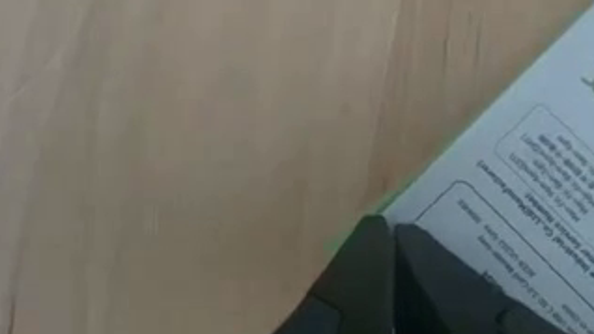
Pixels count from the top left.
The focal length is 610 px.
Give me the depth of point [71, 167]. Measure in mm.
117 millimeters
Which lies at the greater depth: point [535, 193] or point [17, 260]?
point [17, 260]
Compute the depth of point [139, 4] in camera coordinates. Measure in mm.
115 millimeters
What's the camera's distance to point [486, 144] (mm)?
101 millimeters
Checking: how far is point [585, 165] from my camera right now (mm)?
96 millimeters
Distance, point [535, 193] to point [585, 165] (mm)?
9 millimeters
